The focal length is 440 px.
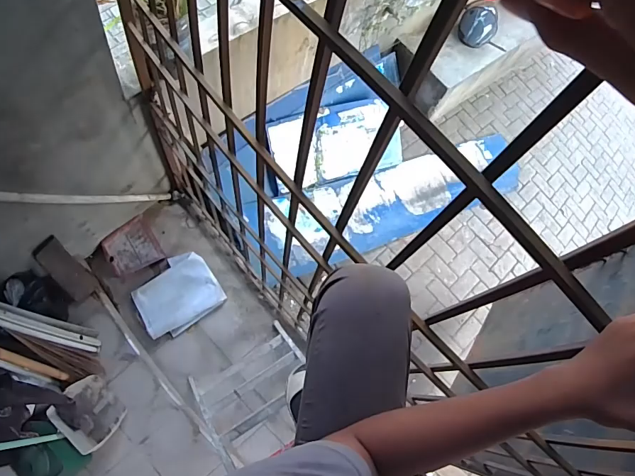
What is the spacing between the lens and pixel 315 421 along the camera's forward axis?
526mm

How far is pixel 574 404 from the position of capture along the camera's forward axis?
1.027ft

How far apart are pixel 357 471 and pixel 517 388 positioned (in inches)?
6.79

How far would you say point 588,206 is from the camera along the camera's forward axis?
105.89 inches

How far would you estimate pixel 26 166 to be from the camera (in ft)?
3.793

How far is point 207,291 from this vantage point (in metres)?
1.862

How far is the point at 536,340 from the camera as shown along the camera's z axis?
1.560 metres

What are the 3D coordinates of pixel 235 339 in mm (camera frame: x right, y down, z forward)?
(-377, 451, 1912)

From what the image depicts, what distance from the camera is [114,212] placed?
177.9cm

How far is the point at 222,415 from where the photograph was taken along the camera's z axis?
5.932 ft

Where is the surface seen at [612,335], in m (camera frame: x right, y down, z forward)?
(0.253, 0.091, 0.313)

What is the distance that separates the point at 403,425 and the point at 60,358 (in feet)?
5.303

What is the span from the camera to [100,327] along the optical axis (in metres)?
1.693

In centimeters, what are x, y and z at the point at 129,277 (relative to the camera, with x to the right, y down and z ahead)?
(-87.0, 18.6, 187.6)

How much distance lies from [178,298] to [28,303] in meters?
0.689
